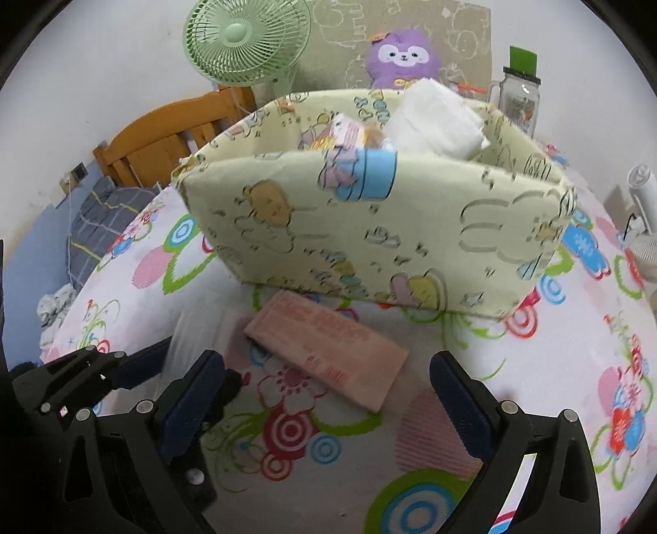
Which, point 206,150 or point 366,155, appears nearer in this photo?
point 366,155

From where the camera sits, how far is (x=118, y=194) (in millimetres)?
733

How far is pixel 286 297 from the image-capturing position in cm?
16.2

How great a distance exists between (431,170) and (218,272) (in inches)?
7.01

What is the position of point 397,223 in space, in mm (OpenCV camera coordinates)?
(29, -23, 97)

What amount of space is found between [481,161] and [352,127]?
12.0cm

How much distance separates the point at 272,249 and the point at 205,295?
0.09m

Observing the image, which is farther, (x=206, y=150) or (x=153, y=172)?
(x=153, y=172)

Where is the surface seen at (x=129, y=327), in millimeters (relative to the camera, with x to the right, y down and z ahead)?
(-178, 42, 176)

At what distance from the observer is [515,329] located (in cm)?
12.9

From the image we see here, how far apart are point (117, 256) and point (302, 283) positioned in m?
0.28

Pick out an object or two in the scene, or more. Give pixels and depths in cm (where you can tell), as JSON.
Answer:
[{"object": "white tissue pack", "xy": [435, 123], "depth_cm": 13.6}, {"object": "floral sheet", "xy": [534, 407]}, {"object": "small snack packet", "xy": [341, 134], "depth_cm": 13.1}]

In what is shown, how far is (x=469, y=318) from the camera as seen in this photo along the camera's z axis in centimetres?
14.0

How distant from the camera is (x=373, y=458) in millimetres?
103

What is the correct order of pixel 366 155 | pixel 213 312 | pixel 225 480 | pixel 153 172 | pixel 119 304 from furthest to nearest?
1. pixel 153 172
2. pixel 119 304
3. pixel 213 312
4. pixel 225 480
5. pixel 366 155

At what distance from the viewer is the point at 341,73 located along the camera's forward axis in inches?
16.49

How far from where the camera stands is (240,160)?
0.09 meters

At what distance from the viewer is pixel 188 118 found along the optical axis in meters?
0.55
